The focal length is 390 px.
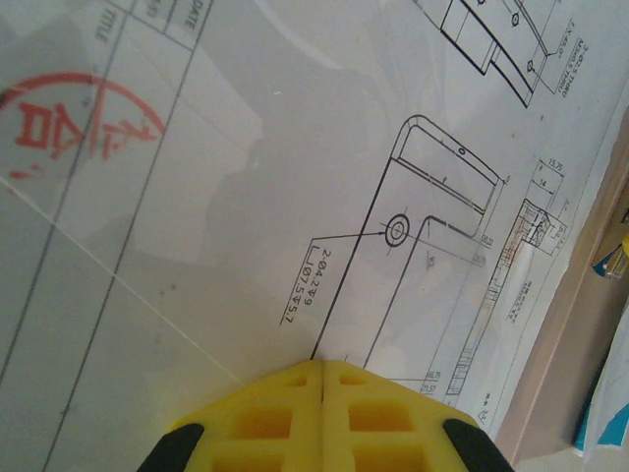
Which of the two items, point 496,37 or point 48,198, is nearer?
point 48,198

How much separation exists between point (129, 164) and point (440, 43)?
0.073m

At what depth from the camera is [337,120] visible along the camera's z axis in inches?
3.04

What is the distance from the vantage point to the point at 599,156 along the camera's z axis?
0.158 metres

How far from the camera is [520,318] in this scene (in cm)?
15.4

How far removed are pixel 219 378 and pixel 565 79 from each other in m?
0.138

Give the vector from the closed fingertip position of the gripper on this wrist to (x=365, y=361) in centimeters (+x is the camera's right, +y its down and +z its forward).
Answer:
(1.2, -0.2, 0.9)

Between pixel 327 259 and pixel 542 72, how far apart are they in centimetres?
9.2

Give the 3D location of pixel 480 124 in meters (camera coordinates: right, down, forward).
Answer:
(0.045, -0.030, 0.105)

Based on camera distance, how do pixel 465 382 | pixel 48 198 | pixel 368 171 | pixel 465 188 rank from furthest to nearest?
1. pixel 465 382
2. pixel 465 188
3. pixel 368 171
4. pixel 48 198

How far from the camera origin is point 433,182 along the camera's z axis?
100mm

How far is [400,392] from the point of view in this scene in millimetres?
73

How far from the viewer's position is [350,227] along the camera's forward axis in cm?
8.7

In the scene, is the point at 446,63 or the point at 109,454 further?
the point at 446,63

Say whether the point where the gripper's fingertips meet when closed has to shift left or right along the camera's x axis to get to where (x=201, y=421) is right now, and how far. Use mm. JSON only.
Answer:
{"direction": "left", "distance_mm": 21}

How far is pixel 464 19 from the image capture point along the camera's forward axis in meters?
0.091

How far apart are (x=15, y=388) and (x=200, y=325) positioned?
0.028 meters

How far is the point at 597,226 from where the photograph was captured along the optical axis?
176mm

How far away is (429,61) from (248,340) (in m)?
0.074

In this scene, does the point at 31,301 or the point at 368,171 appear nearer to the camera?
the point at 31,301

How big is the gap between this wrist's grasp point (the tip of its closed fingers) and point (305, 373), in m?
0.013

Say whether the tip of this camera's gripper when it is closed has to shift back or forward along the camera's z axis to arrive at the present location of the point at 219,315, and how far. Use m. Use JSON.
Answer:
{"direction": "back", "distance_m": 0.020}

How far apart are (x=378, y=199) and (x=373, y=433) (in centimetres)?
5.0

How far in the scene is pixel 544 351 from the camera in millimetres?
179

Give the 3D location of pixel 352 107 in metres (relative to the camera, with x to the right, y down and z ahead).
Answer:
(0.008, -0.026, 0.079)

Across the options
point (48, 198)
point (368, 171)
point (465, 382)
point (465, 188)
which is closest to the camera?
point (48, 198)

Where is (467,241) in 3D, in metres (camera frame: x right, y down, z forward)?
(0.046, 0.002, 0.117)
